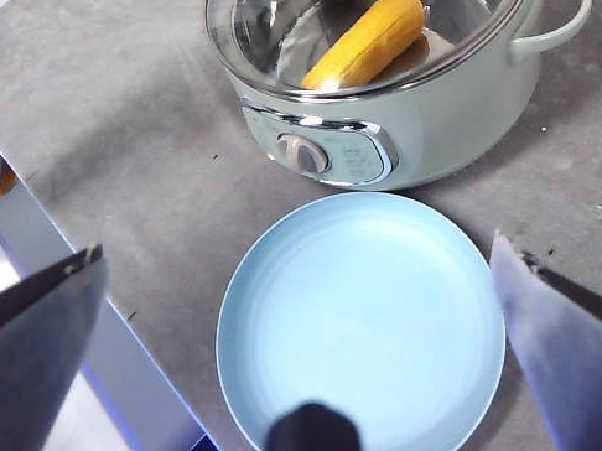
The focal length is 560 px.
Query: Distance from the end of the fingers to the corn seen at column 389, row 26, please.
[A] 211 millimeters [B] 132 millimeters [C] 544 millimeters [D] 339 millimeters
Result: D
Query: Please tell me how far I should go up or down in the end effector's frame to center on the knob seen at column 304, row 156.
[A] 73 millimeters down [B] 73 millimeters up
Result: A
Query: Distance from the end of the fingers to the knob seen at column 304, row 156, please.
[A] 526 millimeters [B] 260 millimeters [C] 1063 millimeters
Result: B
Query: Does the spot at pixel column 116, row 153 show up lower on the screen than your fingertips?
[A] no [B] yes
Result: A
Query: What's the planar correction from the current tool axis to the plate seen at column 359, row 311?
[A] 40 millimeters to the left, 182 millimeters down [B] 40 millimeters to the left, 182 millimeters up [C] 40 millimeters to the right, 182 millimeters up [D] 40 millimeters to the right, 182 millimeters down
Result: D
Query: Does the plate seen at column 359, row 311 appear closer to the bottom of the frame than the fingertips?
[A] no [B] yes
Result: B
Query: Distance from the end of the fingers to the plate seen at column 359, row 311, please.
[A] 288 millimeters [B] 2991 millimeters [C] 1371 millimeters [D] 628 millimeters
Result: A
